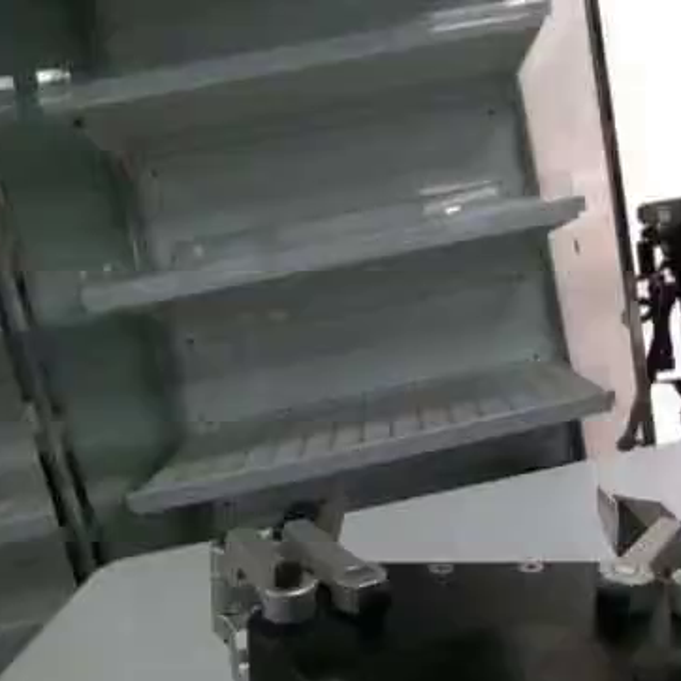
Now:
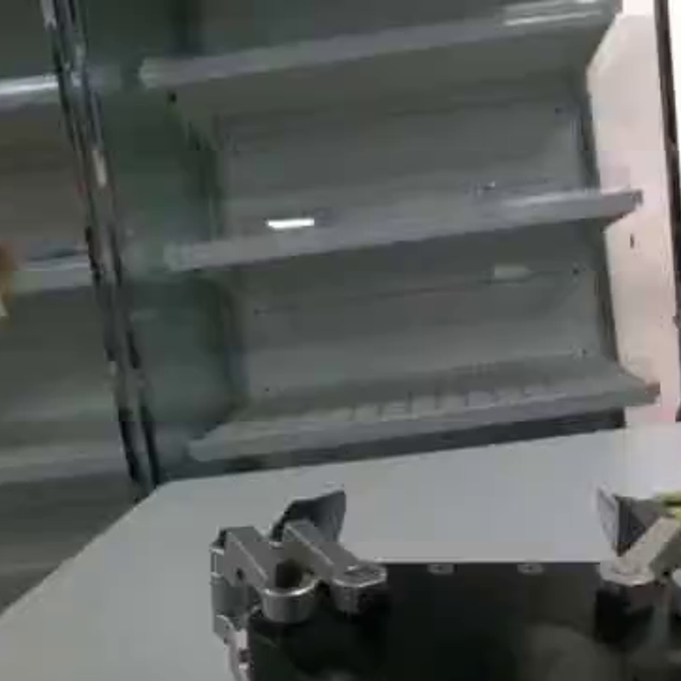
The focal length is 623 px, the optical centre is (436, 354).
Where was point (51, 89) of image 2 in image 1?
out of view
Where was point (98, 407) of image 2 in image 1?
[19, 462]
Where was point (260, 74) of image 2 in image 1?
[173, 93]
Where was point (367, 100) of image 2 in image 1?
[292, 112]
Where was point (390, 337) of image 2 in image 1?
[336, 358]
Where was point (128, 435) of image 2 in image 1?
[57, 492]
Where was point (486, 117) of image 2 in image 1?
[418, 124]
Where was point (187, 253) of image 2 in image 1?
[107, 293]
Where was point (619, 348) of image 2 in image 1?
[571, 354]
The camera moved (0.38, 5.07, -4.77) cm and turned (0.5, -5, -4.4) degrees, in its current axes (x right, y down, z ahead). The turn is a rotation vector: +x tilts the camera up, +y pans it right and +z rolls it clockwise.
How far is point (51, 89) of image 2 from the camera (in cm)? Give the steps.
Match in image 1: out of view, so can't triangulate
Depth by eye ~ 112.1 cm
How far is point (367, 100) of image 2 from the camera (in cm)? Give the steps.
Match in image 1: (292, 112)
Lens distortion: small
Without the rotation = (292, 112) rotated by (-0.5, 5, 4.4) degrees = (367, 114)
Shift in y = 114 - 100 = 14 px
Pixels from centre = 114 - 354 = -240 px
Depth = (focal length * move down - pixels from centre * move ahead) / shift = (623 * 5.07 - (-240) * (-4.77)) / 14 = (3158.61 - 1144.8) / 14 = 2013.81 / 14 = 143.8 cm
